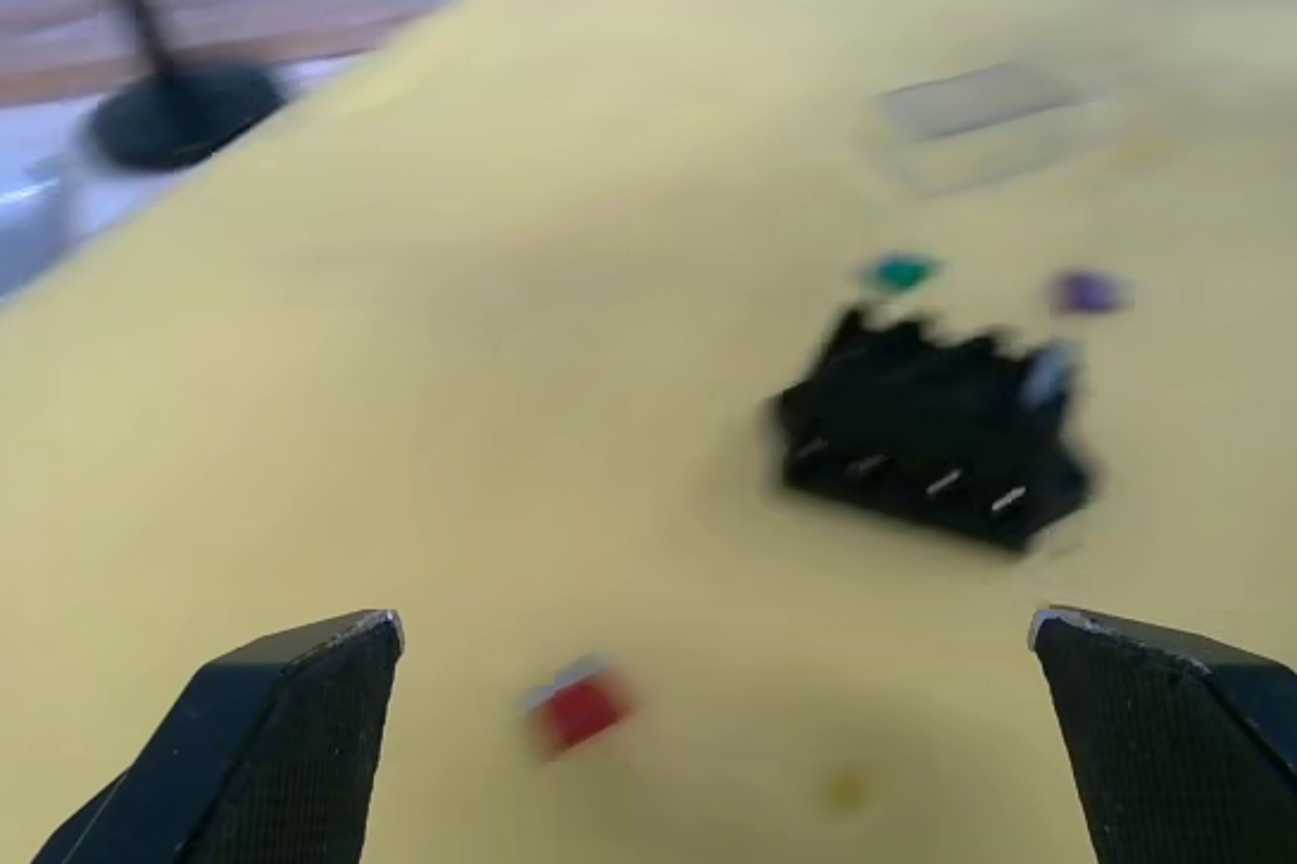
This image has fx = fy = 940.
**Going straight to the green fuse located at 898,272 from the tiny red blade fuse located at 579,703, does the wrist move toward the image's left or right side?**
Right.

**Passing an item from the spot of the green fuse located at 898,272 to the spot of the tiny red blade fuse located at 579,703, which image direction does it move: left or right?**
Left.

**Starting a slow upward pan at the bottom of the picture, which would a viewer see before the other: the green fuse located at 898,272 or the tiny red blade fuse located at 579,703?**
The tiny red blade fuse.

